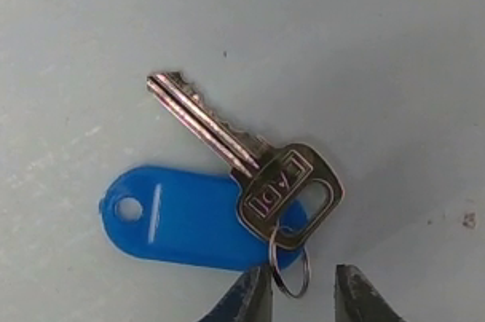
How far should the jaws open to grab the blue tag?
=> 2.1 cm
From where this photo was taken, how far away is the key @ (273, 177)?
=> 15.0 cm
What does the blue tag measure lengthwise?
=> 3.3 cm
